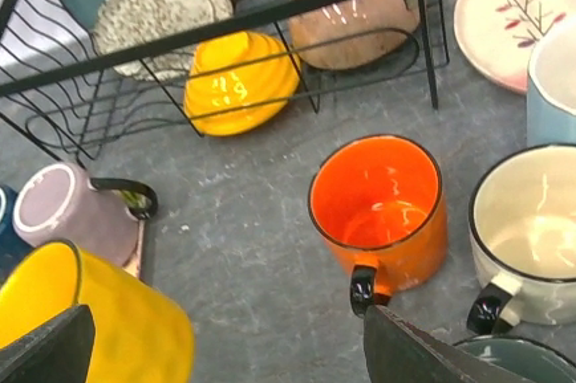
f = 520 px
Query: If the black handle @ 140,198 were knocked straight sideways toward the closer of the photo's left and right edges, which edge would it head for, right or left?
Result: left
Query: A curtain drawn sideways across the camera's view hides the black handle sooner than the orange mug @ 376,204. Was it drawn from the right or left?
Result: left
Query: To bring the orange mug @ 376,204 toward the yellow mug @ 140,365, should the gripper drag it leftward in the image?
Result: yes
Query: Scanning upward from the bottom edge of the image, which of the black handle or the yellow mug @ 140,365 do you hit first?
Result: the yellow mug
